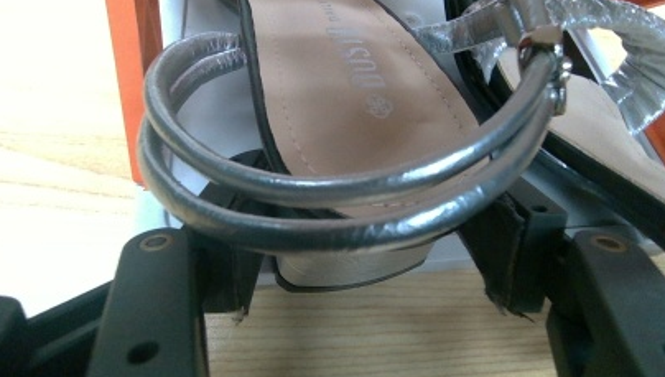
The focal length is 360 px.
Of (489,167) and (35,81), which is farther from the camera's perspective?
(35,81)

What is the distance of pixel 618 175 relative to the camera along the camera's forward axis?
0.088m

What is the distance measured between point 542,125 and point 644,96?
8.9 cm

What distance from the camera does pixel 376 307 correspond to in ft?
0.410

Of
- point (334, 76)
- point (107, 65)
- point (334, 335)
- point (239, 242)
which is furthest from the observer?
point (107, 65)

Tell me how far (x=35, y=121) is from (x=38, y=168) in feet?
0.067

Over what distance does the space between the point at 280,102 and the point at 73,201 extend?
0.084 m

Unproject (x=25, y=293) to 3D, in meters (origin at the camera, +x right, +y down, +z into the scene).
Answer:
(-0.089, 0.031, 0.105)

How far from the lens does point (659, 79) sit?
123 millimetres

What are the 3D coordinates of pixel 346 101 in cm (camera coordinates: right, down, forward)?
(0.4, -2.2, 9.0)

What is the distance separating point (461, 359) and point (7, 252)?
14.9cm

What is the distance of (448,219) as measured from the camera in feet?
0.202

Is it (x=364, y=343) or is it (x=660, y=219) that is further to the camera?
(x=364, y=343)

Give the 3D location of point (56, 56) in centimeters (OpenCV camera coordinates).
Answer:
(-11.0, -5.3, 14.3)

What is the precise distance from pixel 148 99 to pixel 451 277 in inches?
4.58

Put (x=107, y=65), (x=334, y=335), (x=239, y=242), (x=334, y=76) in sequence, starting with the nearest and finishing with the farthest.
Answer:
(x=239, y=242)
(x=334, y=76)
(x=334, y=335)
(x=107, y=65)

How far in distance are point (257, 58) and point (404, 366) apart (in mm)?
106

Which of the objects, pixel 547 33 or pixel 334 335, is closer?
pixel 547 33

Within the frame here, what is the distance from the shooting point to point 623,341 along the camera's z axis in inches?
1.89

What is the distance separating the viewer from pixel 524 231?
0.073m

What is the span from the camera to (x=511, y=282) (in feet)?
0.251

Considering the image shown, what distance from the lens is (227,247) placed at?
0.073 meters

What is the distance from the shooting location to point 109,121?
136mm
